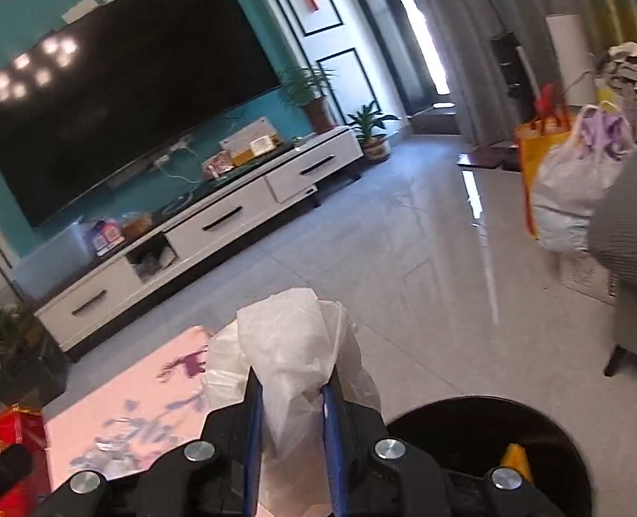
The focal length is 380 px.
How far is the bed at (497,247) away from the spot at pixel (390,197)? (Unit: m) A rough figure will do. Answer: I don't see a bed.
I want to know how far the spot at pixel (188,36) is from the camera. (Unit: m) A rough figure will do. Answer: The distance between the lens and the spot at pixel (188,36) is 1.8 m.
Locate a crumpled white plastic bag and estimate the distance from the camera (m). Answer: (295,375), 0.1 m
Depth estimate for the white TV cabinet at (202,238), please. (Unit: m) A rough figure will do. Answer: The distance between the lens and the white TV cabinet at (202,238) is 1.9 m.
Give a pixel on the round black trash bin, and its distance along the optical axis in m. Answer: (519,437), 0.3 m
